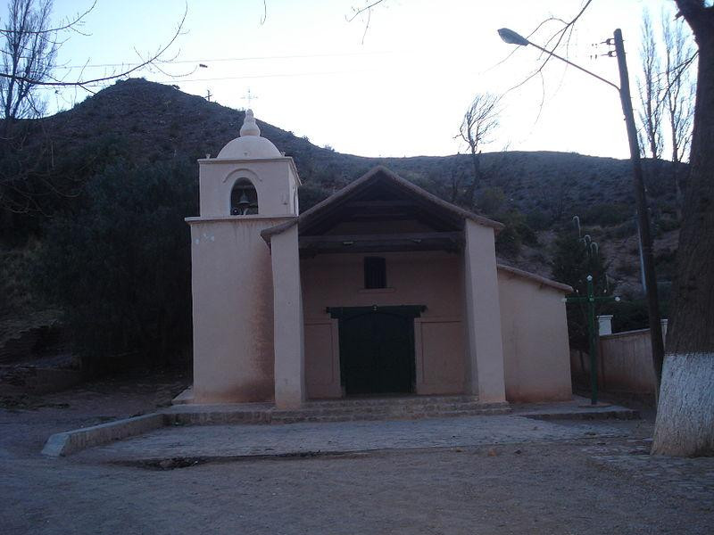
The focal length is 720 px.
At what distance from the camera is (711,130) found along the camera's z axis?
296 inches

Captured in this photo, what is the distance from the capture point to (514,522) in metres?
5.60

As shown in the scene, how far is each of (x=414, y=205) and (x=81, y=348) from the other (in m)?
12.9

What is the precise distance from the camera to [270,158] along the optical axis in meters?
18.2

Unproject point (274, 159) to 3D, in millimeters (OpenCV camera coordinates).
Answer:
(-2092, -2748, 18172)

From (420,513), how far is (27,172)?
527 cm

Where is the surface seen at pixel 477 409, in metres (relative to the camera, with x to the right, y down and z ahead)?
(2.53, 2.98, 15.03)

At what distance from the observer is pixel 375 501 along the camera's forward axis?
6.49m

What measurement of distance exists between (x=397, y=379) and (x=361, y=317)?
1.84 m

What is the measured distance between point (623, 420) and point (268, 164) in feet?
33.6

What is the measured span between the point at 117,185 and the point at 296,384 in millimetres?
14828

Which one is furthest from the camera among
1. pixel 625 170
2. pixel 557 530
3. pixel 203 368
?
pixel 625 170

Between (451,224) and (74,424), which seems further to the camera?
(451,224)

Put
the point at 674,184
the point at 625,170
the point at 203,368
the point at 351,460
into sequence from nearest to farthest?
the point at 351,460, the point at 203,368, the point at 674,184, the point at 625,170

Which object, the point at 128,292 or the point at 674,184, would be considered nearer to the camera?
the point at 128,292

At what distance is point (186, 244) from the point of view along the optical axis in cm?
2477

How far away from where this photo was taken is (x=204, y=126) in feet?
178

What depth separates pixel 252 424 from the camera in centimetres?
1452

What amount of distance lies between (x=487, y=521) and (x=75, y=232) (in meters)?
22.8

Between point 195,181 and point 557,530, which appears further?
point 195,181

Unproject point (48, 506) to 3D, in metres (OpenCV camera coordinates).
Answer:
(-2.74, 2.12, 6.38)

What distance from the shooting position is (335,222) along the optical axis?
61.0ft

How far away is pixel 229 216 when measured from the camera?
1795cm
